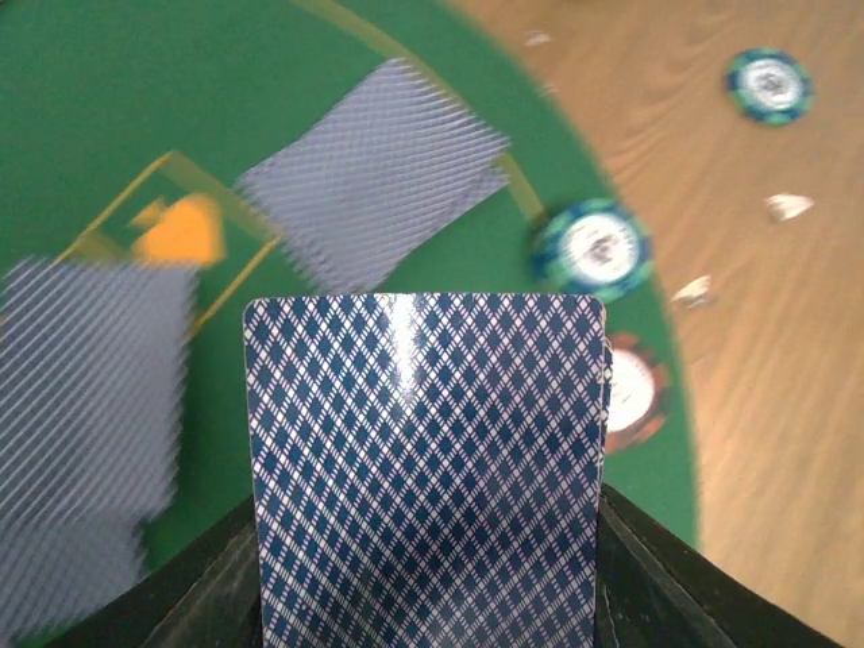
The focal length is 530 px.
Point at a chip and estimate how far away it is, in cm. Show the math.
Position in the image: (770, 84)
Opposite edges: (739, 54), (800, 115)
Size in pixels = √((800 − 739)² + (115 − 54)²) = 86 px
True size ≈ 4.0 cm
Depth = focal length × true size / size in pixels = 530 × 4.0 / 86 = 24.7 cm
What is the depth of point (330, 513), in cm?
7.3
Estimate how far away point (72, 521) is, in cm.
16.8
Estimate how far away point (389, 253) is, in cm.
19.7
